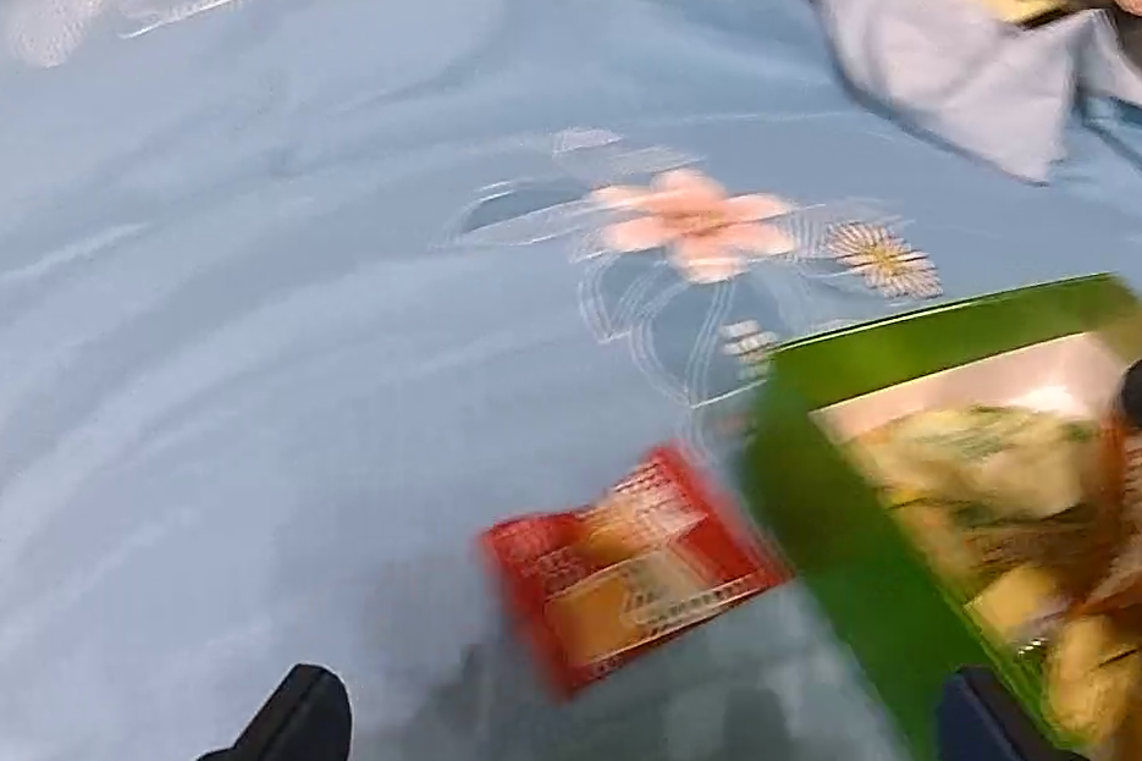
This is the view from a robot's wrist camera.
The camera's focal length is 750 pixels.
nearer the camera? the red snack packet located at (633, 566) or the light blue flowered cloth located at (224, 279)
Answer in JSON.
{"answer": "red snack packet"}

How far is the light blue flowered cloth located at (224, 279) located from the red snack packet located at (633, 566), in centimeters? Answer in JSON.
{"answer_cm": 26.4}

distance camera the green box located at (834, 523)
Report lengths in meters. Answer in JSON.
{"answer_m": 0.213}

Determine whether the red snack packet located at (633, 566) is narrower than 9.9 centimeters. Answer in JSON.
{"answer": true}

